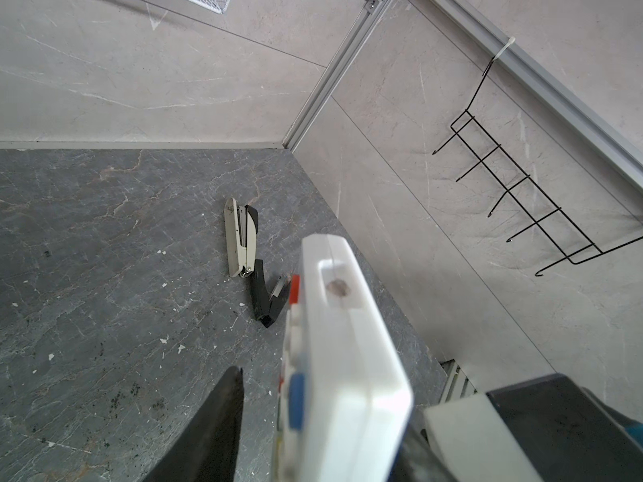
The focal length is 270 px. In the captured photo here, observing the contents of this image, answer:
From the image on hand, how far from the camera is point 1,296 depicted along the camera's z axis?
27.3 centimetres

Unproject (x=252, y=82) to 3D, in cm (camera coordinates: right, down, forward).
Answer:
(-15.4, -33.2, 57.7)

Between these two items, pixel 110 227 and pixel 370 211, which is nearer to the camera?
pixel 110 227

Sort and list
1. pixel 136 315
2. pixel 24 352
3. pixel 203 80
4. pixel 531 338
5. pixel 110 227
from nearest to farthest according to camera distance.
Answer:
pixel 24 352
pixel 136 315
pixel 110 227
pixel 203 80
pixel 531 338

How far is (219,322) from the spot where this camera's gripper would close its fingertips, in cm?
35.4

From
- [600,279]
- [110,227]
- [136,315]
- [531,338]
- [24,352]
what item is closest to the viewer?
[24,352]

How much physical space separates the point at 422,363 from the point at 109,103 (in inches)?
31.03

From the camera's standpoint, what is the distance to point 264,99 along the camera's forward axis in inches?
25.23

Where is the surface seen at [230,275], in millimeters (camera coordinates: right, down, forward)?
(-159, 54, 459)

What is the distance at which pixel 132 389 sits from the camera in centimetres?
30.6

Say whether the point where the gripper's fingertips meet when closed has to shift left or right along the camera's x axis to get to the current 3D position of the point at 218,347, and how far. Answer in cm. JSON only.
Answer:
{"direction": "left", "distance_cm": 14.2}

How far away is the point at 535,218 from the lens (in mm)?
567

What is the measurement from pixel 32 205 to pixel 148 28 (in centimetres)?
28.8

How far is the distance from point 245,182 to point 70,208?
1.060 ft

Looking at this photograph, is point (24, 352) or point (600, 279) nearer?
point (24, 352)

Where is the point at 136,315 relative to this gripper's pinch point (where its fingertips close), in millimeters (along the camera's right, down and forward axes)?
(-238, 46, 248)

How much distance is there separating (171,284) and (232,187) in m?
0.256

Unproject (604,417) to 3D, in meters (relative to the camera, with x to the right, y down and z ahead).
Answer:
(0.073, 0.043, 0.079)

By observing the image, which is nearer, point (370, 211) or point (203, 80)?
point (203, 80)

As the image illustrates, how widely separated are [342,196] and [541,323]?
524mm

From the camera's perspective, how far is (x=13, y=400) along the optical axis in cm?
24.6

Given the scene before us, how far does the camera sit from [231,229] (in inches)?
19.35

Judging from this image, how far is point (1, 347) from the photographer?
0.256m

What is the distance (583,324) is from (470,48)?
1.805 feet

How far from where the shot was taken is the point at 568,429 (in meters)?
0.079

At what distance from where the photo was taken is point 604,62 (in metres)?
0.466

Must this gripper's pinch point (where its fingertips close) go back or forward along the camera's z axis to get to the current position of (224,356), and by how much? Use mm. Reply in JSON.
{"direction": "forward", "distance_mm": 292}
